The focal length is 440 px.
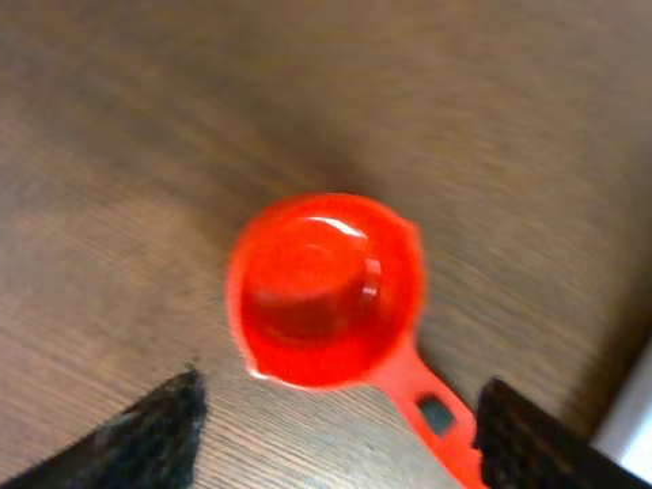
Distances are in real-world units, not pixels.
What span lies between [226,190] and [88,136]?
1.70 inches

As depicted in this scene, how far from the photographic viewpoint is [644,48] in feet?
0.614

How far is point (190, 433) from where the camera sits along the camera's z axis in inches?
3.51

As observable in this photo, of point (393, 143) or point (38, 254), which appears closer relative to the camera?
point (38, 254)

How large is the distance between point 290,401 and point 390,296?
0.172 feet

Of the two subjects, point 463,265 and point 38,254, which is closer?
point 38,254

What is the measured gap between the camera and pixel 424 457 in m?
0.170

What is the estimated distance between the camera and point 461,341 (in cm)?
17.1

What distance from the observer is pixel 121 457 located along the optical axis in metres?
0.063

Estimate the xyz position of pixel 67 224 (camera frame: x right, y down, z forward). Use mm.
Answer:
(-78, -6, 137)

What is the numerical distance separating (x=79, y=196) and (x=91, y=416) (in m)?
0.069

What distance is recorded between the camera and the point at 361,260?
149mm

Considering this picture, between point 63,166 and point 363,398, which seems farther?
point 363,398

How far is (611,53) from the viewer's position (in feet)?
0.600

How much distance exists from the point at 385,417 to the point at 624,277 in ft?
0.409

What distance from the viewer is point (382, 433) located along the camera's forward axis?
0.165 metres

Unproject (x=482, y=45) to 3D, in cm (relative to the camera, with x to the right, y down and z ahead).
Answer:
(6.1, -7.7, 16.8)

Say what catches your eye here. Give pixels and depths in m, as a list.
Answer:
- empty red scoop [328, 291]: 0.152 m
